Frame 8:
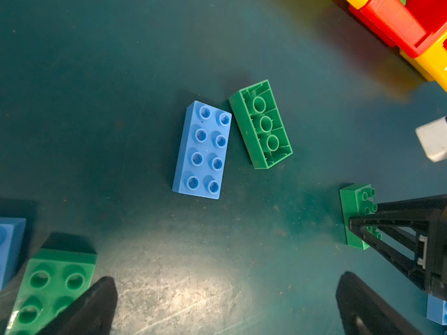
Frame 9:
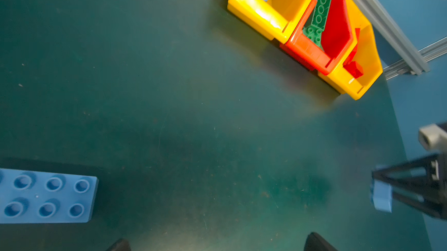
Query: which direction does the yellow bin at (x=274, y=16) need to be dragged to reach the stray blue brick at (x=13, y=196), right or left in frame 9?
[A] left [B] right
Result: [A] left
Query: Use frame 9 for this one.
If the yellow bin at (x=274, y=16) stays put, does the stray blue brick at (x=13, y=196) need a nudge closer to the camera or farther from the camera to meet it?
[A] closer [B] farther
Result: [B] farther
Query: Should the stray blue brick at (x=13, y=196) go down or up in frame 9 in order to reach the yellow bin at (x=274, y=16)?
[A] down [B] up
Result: [B] up
